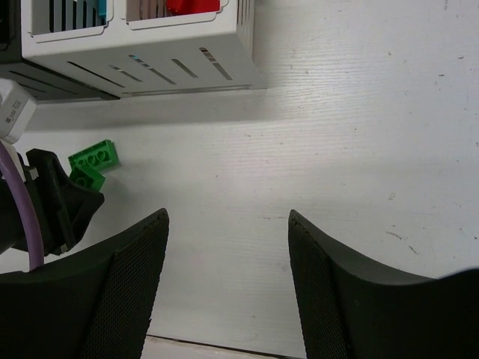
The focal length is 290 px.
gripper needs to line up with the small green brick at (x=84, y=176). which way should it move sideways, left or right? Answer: left
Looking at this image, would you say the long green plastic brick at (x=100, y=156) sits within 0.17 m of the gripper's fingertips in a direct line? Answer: nope
